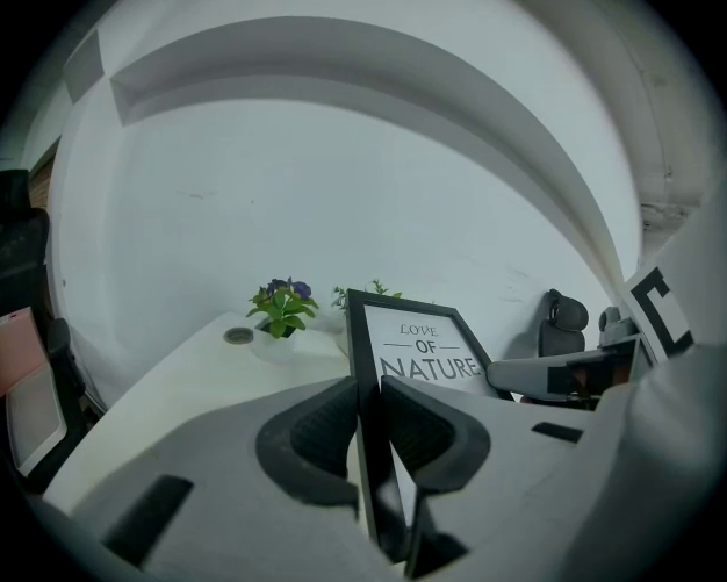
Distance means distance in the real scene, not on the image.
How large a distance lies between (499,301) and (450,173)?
0.473 metres

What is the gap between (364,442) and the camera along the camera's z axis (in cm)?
8.9

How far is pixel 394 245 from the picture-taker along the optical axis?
1.434 feet

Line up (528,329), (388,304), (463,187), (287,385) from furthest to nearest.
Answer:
(528,329)
(463,187)
(287,385)
(388,304)

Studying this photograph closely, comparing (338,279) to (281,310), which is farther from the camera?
(338,279)

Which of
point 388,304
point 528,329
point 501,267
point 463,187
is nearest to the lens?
point 388,304

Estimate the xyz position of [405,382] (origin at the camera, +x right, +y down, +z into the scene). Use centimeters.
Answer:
(2.4, 5.3, 9.3)

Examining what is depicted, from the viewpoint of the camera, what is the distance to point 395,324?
159mm

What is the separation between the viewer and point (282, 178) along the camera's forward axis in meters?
0.352

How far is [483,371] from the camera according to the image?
0.147 meters

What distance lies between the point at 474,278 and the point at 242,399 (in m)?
0.639

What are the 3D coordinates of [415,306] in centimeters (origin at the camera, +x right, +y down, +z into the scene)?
(5.6, 1.7, 18.6)

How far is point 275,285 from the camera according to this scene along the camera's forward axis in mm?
282

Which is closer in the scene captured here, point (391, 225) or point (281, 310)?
point (281, 310)

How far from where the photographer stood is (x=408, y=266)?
45.8 centimetres

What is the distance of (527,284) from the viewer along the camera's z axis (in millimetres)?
547

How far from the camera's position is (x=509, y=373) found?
12.8 centimetres

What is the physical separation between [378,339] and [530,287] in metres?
0.790

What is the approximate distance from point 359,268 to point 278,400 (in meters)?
0.386

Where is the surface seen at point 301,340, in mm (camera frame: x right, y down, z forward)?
(-144, 116, 384)

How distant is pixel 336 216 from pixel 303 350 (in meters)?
0.315

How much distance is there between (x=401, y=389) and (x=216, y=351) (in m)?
0.352
